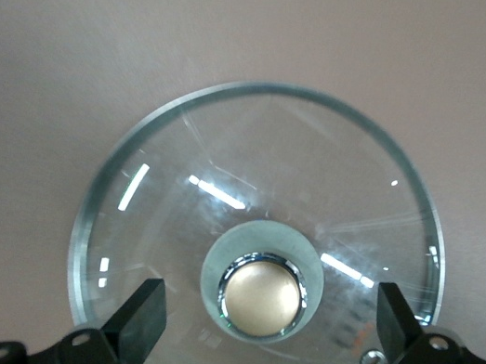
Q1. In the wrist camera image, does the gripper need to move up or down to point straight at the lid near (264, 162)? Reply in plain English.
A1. Move up in the image.

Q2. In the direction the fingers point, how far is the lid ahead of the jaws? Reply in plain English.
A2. Something like 8.2 cm.

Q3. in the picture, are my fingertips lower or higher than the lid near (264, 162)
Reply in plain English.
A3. The fingertips are lower in the picture.

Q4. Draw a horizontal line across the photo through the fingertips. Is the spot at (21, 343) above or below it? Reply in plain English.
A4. The spot at (21, 343) appears below the fingertips in the photo.

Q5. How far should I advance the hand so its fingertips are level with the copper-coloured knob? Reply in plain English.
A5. Still 1.8 cm.

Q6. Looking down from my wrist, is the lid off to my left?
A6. Yep

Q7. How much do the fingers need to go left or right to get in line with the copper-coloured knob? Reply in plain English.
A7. For the copper-coloured knob: 0.6 cm to the left.

